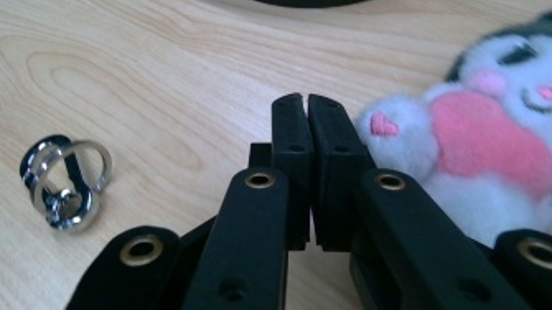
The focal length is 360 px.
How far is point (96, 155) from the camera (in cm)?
15.1
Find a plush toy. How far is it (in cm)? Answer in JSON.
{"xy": [506, 140], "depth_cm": 9.2}
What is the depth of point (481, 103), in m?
0.10
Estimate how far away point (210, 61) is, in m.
0.18
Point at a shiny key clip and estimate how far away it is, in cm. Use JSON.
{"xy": [68, 206], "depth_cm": 13.0}
